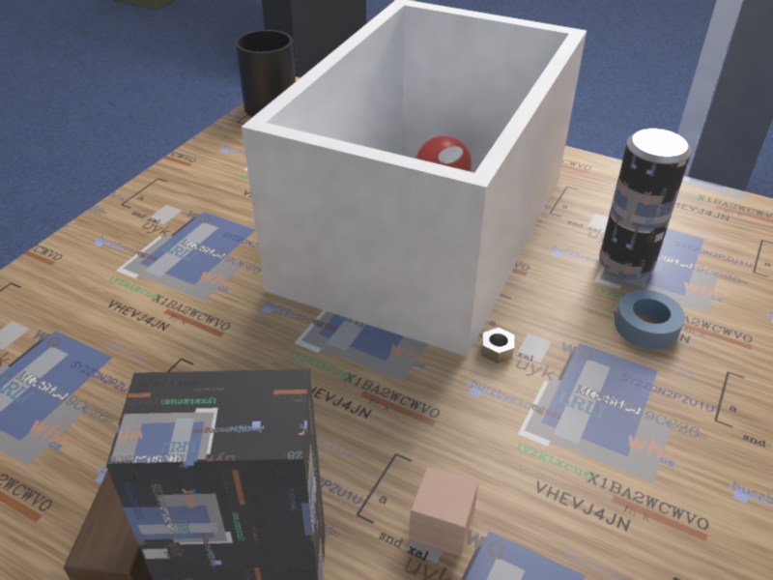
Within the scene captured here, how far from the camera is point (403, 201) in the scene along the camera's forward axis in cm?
55.4

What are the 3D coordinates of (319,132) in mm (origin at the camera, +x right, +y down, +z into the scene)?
(-61, -142, 673)

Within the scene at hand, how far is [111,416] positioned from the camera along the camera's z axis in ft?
1.898

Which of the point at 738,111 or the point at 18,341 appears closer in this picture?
the point at 18,341

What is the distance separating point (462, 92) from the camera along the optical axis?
0.802m

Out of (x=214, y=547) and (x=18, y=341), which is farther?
(x=18, y=341)

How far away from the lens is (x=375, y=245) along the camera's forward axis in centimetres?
59.4

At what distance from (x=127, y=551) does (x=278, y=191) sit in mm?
293

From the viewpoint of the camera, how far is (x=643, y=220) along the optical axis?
2.150 feet

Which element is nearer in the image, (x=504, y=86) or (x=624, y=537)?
(x=624, y=537)

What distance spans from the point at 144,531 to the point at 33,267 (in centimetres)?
41.6

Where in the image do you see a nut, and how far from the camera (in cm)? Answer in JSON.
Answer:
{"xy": [499, 339], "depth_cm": 63.5}

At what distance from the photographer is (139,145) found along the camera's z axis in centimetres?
246.3

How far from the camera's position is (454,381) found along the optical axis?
23.89 inches

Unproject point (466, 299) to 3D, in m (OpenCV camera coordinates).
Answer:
(0.063, 0.007, 0.588)

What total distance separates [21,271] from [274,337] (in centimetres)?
26.7

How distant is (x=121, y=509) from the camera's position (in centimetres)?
46.3

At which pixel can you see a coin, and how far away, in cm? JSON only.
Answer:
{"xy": [450, 155], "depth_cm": 74.5}

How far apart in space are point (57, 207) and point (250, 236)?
167.8 centimetres
